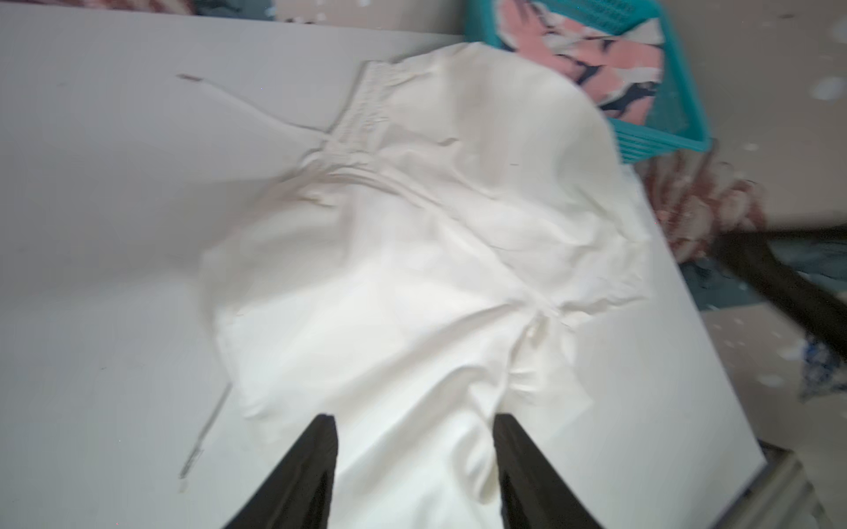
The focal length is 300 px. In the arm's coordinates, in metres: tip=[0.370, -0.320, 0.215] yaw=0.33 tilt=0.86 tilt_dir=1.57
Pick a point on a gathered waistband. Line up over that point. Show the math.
Gathered waistband: pixel (366, 105)
Where the gripper would land: (344, 389)
Gap right in the image ≈ 0.002 m
Gap up in the image ≈ 0.302 m
Image right, in the arm's axes = (cos(yaw), sin(yaw)) = (cos(0.33), sin(0.33)) = (0.946, 0.324)
Image up, in the arm's axes = (-sin(yaw), cos(yaw)) = (-0.324, 0.946)
Move = gap right × image right + gap up × image up = 0.002 × (0.946, 0.324) + 0.302 × (-0.324, 0.946) = (-0.096, 0.286) m
New position = tip + move = (0.370, -0.320) + (-0.096, 0.286) = (0.274, -0.034) m
Length of the move = √((-0.096)² + 0.286²) = 0.302 m
Lined up before the move (within 0.02 m)? 0.302 ≥ 0.02, so no
